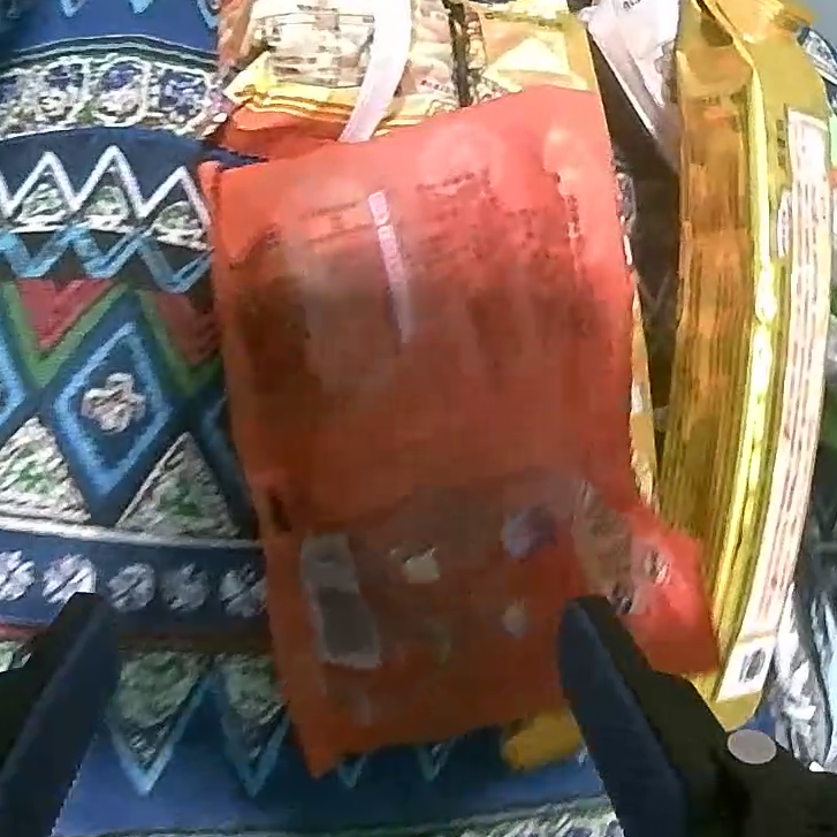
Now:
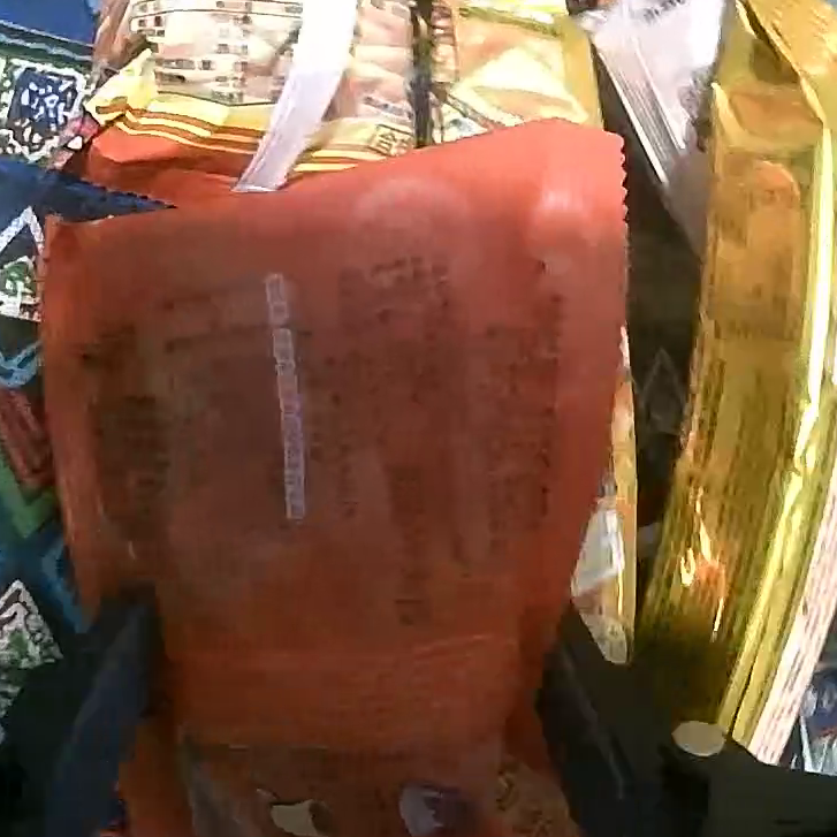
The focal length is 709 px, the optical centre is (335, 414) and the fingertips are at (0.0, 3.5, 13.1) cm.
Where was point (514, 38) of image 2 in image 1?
[527, 32]
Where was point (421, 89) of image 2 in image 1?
[461, 73]
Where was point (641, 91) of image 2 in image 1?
[628, 64]
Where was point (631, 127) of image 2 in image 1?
[622, 91]
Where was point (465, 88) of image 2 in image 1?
[493, 70]
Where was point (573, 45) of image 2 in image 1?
[573, 34]
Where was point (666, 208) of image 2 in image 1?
[657, 152]
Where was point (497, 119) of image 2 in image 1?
[517, 90]
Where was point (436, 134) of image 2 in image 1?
[475, 102]
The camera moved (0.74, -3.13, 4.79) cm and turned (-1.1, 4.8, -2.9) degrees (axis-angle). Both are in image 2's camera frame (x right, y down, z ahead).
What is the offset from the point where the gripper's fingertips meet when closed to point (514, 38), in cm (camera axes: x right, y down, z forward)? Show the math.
Same point in image 1: (527, 32)
Lens distortion: too large to triangulate
Depth by eye ≈ 14.3 cm
Right of the camera ≈ 4.1 cm
Down from the camera ≈ -8.6 cm
Offset = (right, down, depth) − fingertips = (4.1, -8.6, 14.3) − (0.0, 3.5, 13.1) = (4.1, -12.1, 1.2) cm
Between the fingers? no
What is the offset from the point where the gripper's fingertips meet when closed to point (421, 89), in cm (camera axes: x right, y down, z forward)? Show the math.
Same point in image 1: (461, 73)
Lens distortion: too large to triangulate
Depth by eye ≈ 13.9 cm
Right of the camera ≈ 1.8 cm
Down from the camera ≈ -6.9 cm
Offset = (right, down, depth) − fingertips = (1.8, -6.9, 13.9) − (0.0, 3.5, 13.1) = (1.8, -10.4, 0.8) cm
Between the fingers? no
